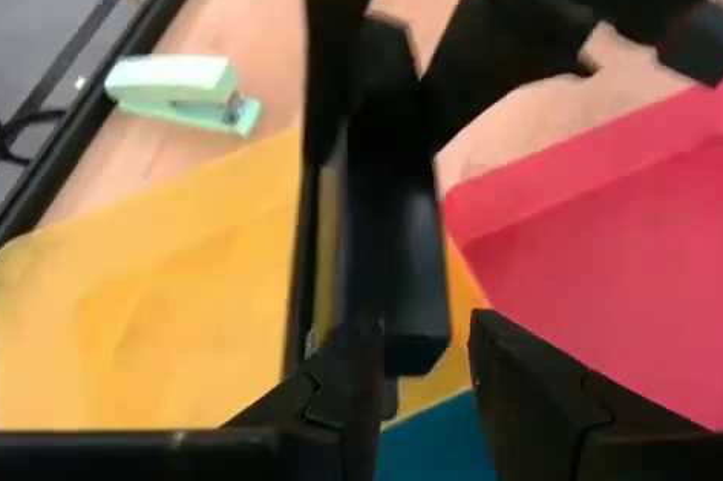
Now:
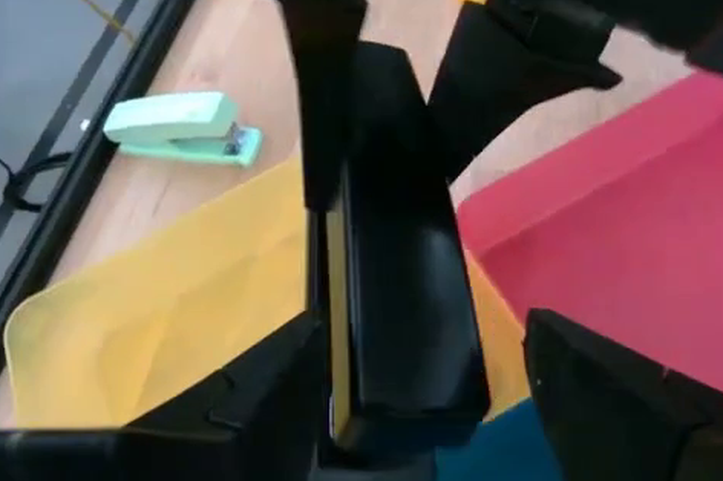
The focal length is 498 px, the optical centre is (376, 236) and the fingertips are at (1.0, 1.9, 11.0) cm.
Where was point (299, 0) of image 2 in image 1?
out of view
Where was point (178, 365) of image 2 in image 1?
[156, 324]
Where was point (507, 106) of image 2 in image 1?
[495, 85]
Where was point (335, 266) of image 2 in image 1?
[326, 222]
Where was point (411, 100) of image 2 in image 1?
[407, 74]
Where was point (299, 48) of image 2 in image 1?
[316, 14]
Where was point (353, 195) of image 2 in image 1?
[349, 154]
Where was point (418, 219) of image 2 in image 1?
[406, 180]
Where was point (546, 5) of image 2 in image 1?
out of view
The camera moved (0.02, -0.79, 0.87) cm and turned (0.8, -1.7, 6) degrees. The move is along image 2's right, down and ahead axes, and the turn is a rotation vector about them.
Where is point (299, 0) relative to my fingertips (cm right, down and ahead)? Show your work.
Match in image 1: out of view, so can't triangulate
Estimated depth ≈ 10.3 cm
Right of the camera = (x - centre x) · depth / focal length = (299 - 376) · 10.3 / 498 = -1.6 cm
Down from the camera = (y - centre y) · depth / focal length = (0 - 236) · 10.3 / 498 = -4.9 cm
From the fingertips = (right, down, depth) - fingertips = (-1.6, -4.9, 10.3) - (1.0, 1.9, 11.0) = (-2.6, -6.8, -0.7) cm
Between the fingers? no
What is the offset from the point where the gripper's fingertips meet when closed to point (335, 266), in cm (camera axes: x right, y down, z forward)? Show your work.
Match in image 1: (326, 222)
Lens distortion: small
Corrected for the turn = (326, 222) rotated by (-0.8, 1.7, -6) degrees = (340, 233)
Shift in y = 233 - 266 = -33 px
Pixels from centre = 233 - 236 = -3 px
Depth = (focal length · move down - pixels from centre · move ahead) / shift = (498 · (-0.79) - (-3) · 0.87) / (-33) = (-393.42 - (-2.61)) / (-33) = -390.81 / (-33) = 11.8 cm
Right of the camera = (x - centre x) · depth / focal length = (335 - 376) · 11.8 / 498 = -1.0 cm
Down from the camera = (y - centre y) · depth / focal length = (266 - 236) · 11.8 / 498 = 0.7 cm
From the fingertips = (right, down, depth) - fingertips = (-1.0, 0.7, 11.8) - (1.0, 1.9, 11.0) = (-2.0, -1.2, 0.8) cm
Between the fingers? maybe
